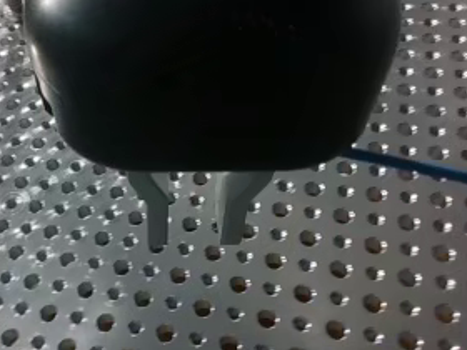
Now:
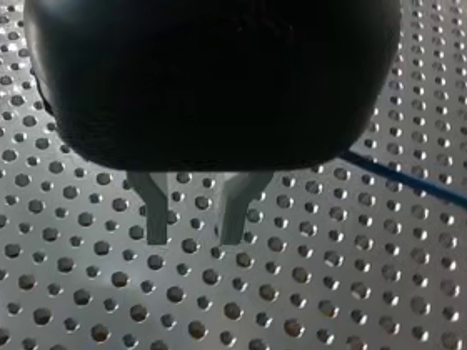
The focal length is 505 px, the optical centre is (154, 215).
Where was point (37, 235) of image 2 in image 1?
[322, 332]
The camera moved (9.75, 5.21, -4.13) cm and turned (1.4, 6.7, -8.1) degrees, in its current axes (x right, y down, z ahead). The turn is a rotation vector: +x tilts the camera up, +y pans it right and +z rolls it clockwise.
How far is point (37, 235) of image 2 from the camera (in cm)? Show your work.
Same point in image 1: (322, 332)
Lens distortion: small
Without the rotation = (322, 332) rotated by (-1.4, -6.7, 8.1) degrees = (241, 359)
Disparity in x = 241 − 37 = 204 px
Pixels from centre = 241 − 154 = 87 px
Depth = (focal length × move right − pixels from centre × move ahead) / disparity = (505 × 9.75 − 87 × (-4.13)) / 204 = (4923.75 − (-359.31)) / 204 = 5283.06 / 204 = 25.9 cm
